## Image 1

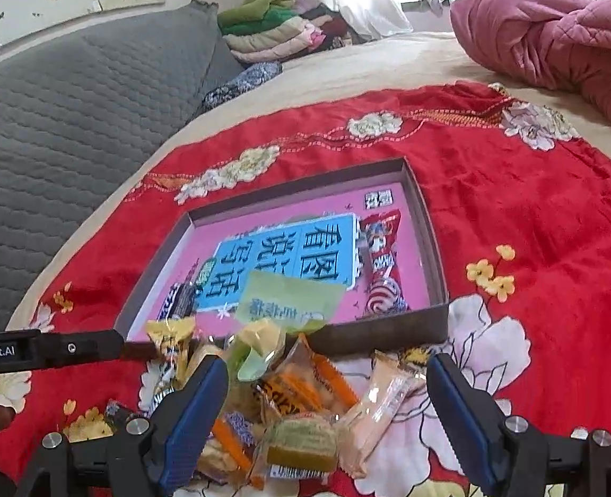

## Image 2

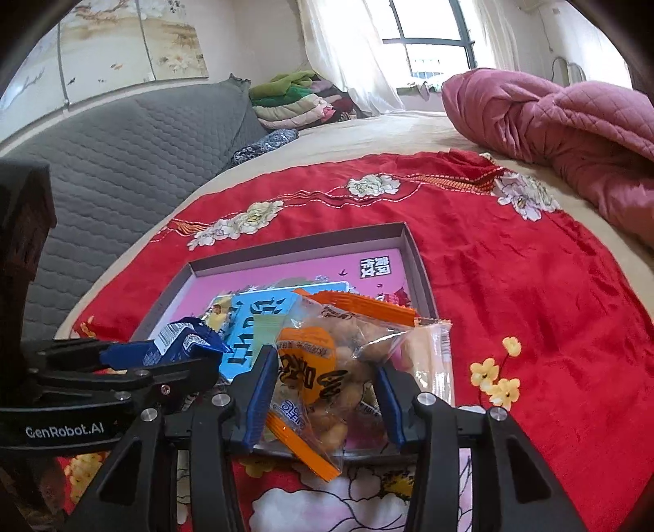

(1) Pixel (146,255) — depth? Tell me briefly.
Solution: Measured from the camera, pixel (146,255) is 46.3 cm away.
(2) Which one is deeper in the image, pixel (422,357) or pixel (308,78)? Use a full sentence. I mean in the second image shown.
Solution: Depth comparison of pixel (308,78) and pixel (422,357): the farther is pixel (308,78).
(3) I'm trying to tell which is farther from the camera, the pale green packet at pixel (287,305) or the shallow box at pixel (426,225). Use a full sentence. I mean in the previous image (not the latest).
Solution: Of the pale green packet at pixel (287,305) and the shallow box at pixel (426,225), the more remote from the camera is the shallow box.
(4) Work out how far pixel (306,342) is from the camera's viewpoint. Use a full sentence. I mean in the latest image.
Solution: Judging by eye, pixel (306,342) is 10.4 cm from the camera.
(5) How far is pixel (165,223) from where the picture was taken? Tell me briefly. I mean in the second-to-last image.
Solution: The distance from the camera to pixel (165,223) is 48.3 cm.
